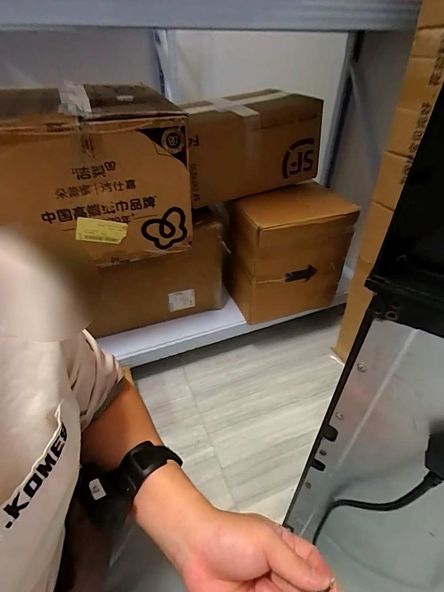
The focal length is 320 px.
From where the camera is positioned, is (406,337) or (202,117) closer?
(406,337)

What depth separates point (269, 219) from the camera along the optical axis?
0.844 meters

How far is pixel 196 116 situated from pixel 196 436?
0.930m

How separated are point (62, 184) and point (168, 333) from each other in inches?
21.98

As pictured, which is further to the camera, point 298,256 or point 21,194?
point 298,256

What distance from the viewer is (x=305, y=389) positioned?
3.406 ft

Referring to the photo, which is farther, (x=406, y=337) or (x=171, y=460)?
(x=171, y=460)

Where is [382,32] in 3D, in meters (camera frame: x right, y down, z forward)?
(0.398, -0.653, 0.790)

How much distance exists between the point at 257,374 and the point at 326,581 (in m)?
0.821

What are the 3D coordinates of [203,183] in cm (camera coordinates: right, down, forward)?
(-6.1, -37.3, 105.4)

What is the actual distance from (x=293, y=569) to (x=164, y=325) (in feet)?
2.784

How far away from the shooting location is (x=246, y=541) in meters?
0.281

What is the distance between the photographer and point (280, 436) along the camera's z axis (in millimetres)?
917

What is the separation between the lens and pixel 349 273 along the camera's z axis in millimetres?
1253

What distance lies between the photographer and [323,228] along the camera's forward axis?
886 millimetres

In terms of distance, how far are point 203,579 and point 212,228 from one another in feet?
2.580

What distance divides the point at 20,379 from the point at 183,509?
200 mm

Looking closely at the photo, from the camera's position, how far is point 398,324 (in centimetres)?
21.2

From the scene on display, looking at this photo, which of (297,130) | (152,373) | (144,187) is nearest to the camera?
(144,187)

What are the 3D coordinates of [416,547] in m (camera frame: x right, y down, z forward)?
(0.207, 0.268, 0.339)

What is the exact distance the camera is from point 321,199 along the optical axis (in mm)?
921

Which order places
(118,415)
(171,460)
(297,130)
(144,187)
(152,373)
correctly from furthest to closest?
(152,373) > (297,130) > (144,187) > (118,415) > (171,460)

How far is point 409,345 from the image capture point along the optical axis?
0.217 m
